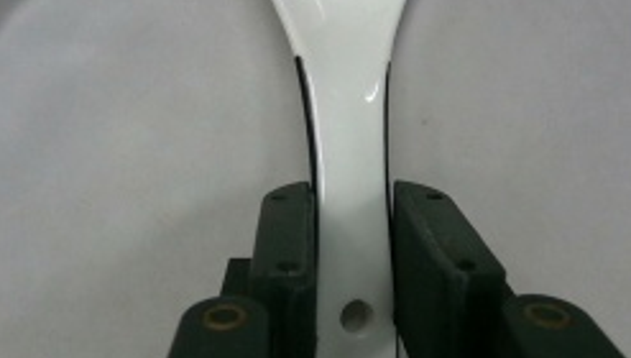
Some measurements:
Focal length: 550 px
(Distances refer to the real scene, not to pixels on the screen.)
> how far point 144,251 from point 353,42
Approx. 6 cm.
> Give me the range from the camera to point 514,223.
Approx. 12 cm.
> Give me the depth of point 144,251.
Approx. 11 cm.
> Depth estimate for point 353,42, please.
Approx. 10 cm.
